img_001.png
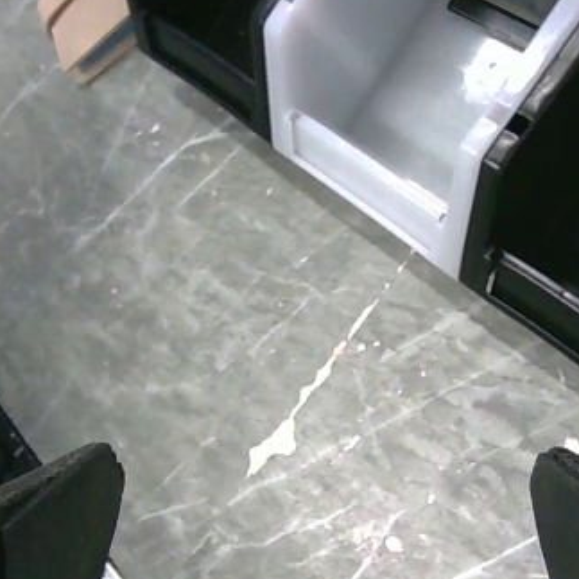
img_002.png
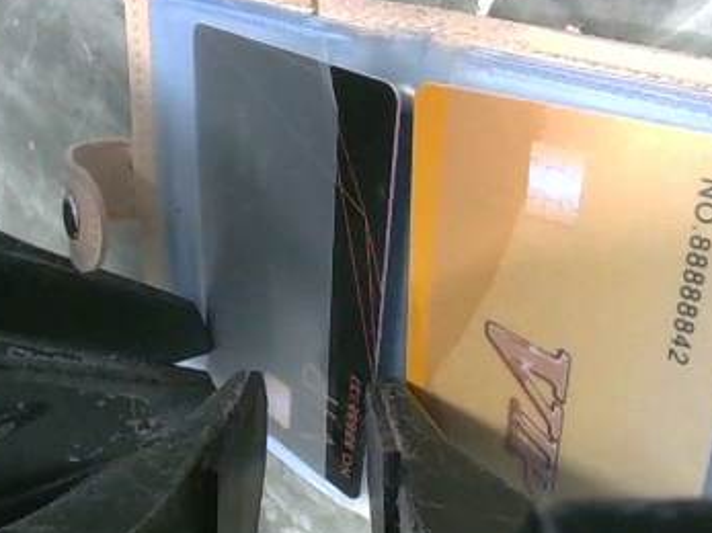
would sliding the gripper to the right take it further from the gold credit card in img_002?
No

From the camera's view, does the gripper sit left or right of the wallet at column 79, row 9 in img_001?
right

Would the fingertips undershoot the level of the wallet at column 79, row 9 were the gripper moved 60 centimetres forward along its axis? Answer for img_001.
No

